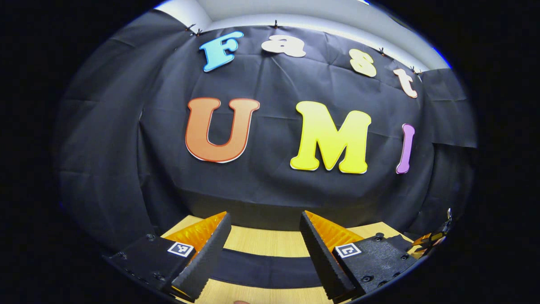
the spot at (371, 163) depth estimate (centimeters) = 57.7
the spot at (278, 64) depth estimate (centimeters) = 57.0
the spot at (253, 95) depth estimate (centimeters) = 57.6
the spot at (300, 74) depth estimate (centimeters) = 57.5
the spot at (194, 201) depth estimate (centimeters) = 55.3
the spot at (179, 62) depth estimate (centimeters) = 53.6
